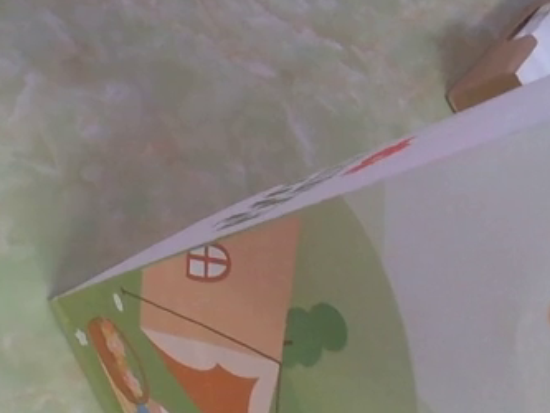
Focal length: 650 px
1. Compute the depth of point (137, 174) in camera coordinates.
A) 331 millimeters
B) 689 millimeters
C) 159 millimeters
A
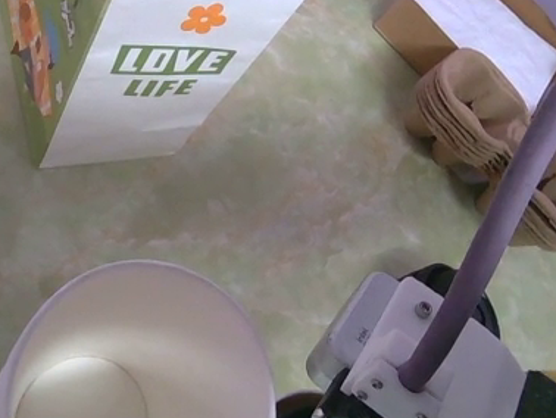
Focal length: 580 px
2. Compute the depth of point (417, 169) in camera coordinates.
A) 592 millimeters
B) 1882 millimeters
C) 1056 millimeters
A
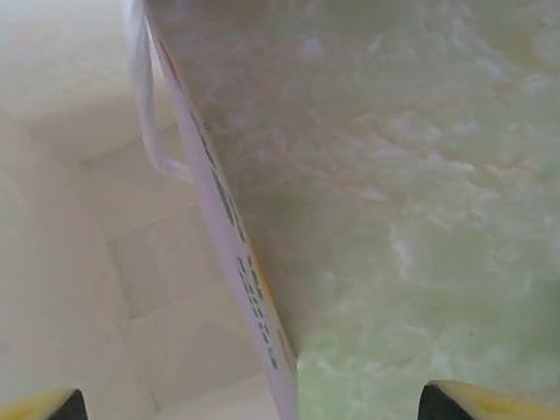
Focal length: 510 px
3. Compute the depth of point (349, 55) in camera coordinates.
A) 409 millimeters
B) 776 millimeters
A
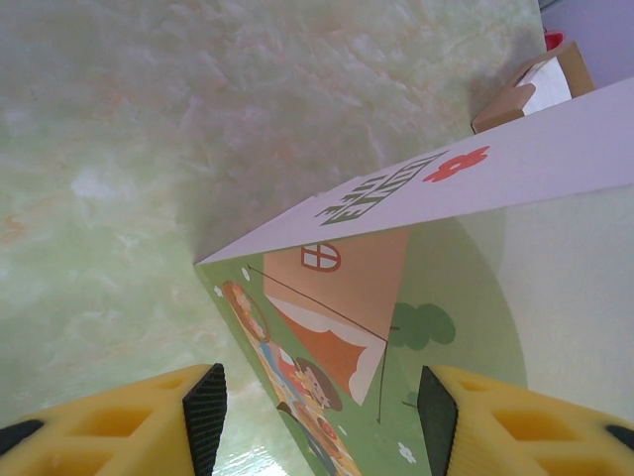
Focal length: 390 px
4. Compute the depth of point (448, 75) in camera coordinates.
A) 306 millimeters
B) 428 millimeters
B
